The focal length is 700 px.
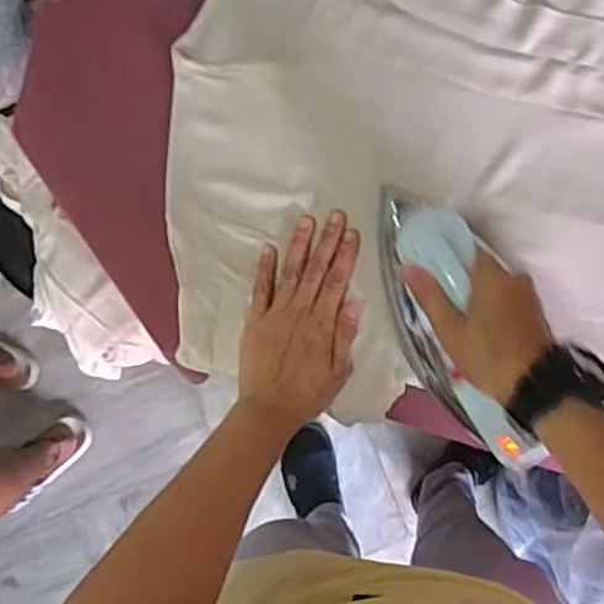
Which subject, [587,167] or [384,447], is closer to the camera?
[587,167]

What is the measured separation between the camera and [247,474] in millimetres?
512

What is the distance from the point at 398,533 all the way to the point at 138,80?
1033mm

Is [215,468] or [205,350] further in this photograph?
[205,350]

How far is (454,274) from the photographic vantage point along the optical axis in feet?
1.547

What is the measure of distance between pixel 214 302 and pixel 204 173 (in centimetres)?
10.8

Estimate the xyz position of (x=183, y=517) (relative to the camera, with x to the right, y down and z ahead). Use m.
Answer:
(-0.077, 0.144, 0.477)

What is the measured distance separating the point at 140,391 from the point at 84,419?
4.58 inches

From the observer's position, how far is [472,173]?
58.3cm

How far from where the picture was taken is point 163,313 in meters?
0.602

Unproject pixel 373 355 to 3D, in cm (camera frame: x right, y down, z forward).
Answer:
(6.3, 4.5, 59.0)

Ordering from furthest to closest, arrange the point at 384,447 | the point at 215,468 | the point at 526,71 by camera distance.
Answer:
1. the point at 384,447
2. the point at 526,71
3. the point at 215,468

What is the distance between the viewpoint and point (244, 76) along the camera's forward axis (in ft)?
1.966

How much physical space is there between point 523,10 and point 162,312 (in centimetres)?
39.4

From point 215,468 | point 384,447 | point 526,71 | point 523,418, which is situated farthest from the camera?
point 384,447

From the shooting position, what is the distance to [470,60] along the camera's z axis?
578 mm

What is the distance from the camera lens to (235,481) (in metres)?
0.505

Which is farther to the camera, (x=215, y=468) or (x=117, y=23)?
(x=117, y=23)

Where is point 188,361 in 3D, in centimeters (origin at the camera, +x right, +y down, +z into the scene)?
(-9.3, 5.1, 60.7)

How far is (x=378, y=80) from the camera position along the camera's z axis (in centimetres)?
58.8

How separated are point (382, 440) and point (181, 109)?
925mm

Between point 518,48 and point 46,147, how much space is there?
0.402 metres

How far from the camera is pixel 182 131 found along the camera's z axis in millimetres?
603
